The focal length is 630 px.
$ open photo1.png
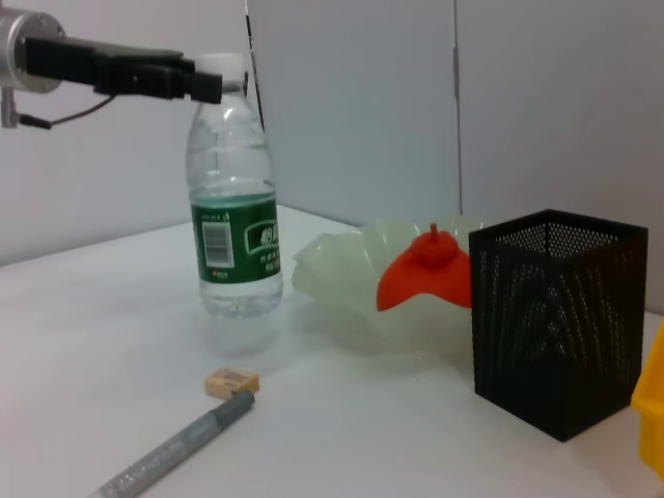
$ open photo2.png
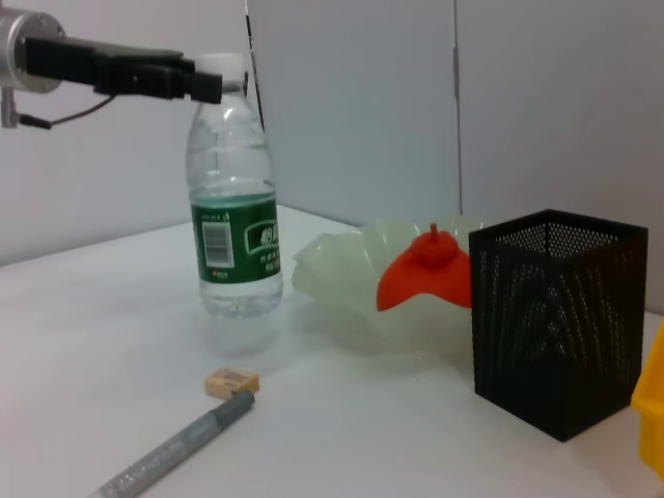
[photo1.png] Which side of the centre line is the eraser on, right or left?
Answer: left
